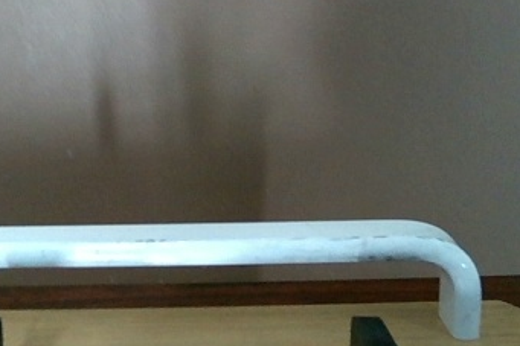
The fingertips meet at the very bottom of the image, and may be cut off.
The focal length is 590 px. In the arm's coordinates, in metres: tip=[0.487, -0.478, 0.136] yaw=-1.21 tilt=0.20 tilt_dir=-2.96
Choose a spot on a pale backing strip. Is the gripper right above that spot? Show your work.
Pale backing strip: pixel (179, 340)
Spot straight below the gripper: (176, 333)
Offset right in the image ≈ 0.000 m
Offset up in the image ≈ -0.005 m
Image right, in the arm's axes = (cos(yaw), sin(yaw)) = (cos(-1.21), sin(-1.21)) = (0.353, -0.936)
Image up, in the arm's axes = (-sin(yaw), cos(yaw)) = (0.936, 0.353)
Move = offset right × image right + offset up × image up = 0.000 × (0.353, -0.936) + (-0.005) × (0.936, 0.353) = (-0.005, -0.002) m
New position = tip + move = (0.487, -0.478) + (-0.005, -0.002) = (0.482, -0.480) m
Length of the move = √((-0.005)² + (-0.002)²) = 0.005 m
Lined up (within 0.02 m)? 0.005 < 0.02, so yes
